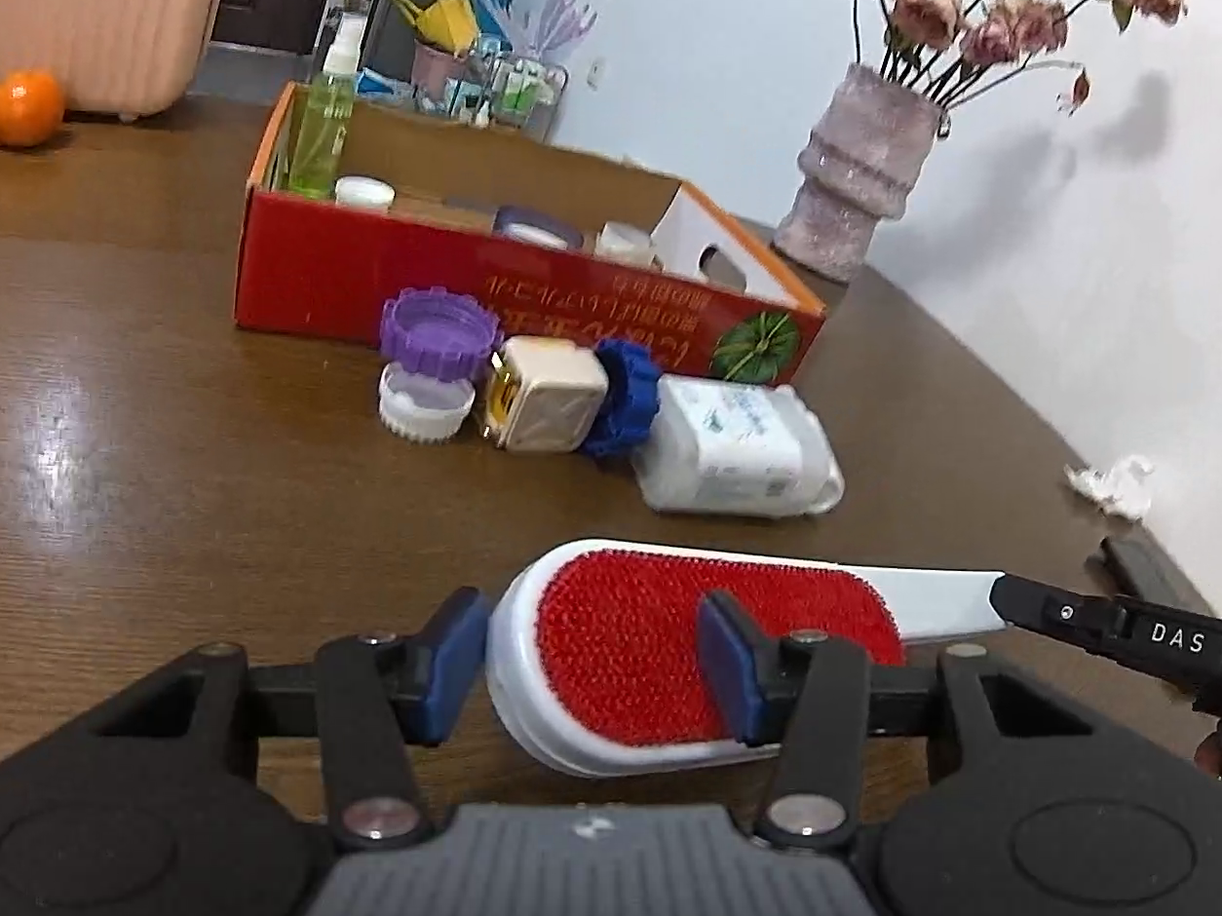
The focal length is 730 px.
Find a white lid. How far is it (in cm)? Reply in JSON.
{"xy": [426, 404], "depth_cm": 30.2}
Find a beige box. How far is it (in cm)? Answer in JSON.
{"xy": [548, 404], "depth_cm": 30.8}
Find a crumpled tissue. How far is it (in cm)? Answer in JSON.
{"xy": [1113, 482], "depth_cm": 57.2}
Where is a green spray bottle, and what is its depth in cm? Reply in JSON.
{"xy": [324, 132], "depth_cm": 43.6}
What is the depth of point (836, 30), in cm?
108.4
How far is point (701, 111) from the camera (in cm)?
143.6
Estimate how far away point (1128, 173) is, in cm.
62.1
